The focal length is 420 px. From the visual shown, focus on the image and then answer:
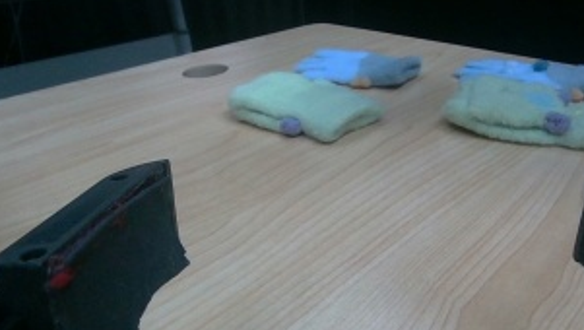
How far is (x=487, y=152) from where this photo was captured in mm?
264

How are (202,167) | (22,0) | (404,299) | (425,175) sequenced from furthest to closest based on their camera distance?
1. (22,0)
2. (202,167)
3. (425,175)
4. (404,299)

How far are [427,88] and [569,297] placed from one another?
0.823ft

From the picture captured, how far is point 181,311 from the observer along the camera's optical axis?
17.7 centimetres

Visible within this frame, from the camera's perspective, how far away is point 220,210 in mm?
238

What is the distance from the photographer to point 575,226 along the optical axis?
193 mm

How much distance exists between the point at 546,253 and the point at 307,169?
142mm

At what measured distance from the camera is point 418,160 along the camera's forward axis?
0.26 metres

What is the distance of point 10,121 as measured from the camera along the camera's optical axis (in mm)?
391

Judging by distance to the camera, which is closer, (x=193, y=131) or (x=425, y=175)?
(x=425, y=175)

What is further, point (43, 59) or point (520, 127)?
point (43, 59)

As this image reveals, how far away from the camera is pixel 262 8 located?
205.2cm

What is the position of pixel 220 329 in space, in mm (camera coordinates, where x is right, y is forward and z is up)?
(-27, 167, -64)

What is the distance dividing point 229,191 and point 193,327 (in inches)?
3.83

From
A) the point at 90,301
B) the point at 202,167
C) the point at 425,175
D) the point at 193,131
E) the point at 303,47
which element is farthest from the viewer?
the point at 303,47

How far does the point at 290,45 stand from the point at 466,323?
459mm

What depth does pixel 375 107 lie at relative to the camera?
316mm

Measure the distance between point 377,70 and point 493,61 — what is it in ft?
0.39

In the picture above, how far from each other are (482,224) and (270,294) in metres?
0.11

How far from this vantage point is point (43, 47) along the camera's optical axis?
61.10 inches

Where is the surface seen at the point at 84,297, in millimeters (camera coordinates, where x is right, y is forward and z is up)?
(-31, 66, -20)

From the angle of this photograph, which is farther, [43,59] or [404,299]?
[43,59]

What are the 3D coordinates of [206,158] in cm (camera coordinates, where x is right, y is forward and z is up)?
(-5.7, 29.5, 0.5)
